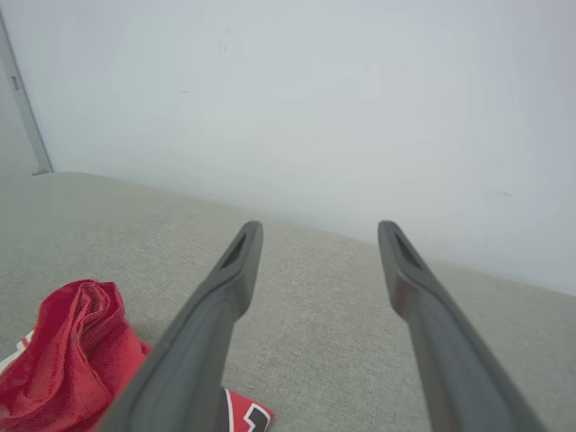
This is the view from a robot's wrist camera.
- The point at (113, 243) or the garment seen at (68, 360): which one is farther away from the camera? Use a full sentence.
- Depth comparison of the point at (113, 243) and the garment seen at (68, 360): the farther is the point at (113, 243).
